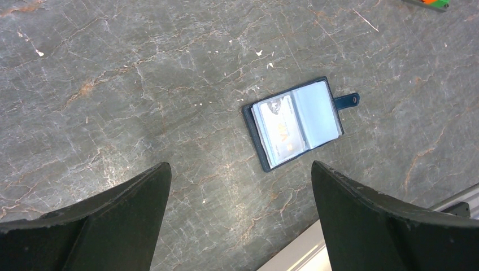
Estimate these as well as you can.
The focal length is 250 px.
the whitish credit card at pixel [277, 109] estimated length (mm) ... 94
width across the wallet at pixel [293, 121] (mm) ... 102
depth of the wallet at pixel [293, 121] (mm) ... 370
camera depth of the whitish credit card at pixel [277, 109] (mm) ... 358
